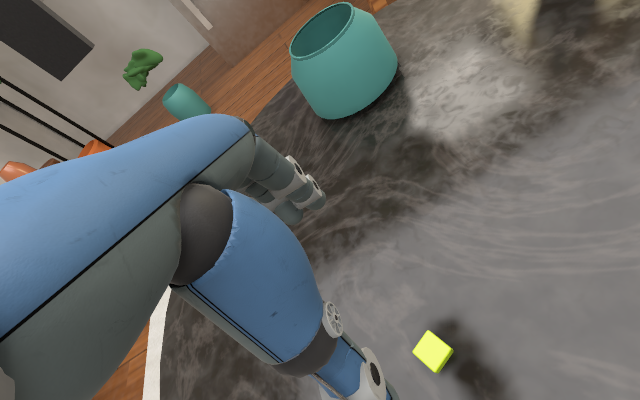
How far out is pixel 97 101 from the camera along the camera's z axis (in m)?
3.69

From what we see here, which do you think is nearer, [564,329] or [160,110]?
[564,329]

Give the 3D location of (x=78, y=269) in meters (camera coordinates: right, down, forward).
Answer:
(-0.053, 0.015, 0.070)

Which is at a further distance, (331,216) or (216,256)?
(331,216)

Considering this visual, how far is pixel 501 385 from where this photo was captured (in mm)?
398

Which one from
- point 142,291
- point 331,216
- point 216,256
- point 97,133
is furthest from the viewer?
point 97,133

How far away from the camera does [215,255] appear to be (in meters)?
0.11

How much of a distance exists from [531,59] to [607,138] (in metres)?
0.23

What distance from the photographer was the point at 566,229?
1.451 ft

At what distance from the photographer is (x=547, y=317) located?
40.6cm

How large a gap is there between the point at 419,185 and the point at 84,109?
14.419 feet

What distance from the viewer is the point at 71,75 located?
3447mm

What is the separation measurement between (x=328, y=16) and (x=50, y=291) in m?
0.90

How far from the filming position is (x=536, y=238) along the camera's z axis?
457 millimetres

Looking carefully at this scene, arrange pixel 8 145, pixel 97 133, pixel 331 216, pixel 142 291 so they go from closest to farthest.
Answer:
1. pixel 142 291
2. pixel 331 216
3. pixel 8 145
4. pixel 97 133

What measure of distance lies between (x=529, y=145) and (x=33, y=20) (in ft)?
10.42

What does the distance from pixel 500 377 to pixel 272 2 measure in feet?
9.56

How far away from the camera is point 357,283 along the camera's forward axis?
22.67 inches

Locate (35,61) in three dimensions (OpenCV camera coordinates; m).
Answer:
(-2.166, -1.055, 2.426)

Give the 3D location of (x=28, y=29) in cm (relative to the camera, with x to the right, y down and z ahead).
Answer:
(-209.3, -122.4, 228.8)

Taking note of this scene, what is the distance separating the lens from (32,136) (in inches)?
138.59

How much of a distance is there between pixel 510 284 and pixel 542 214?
116 millimetres

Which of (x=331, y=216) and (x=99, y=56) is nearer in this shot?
(x=331, y=216)
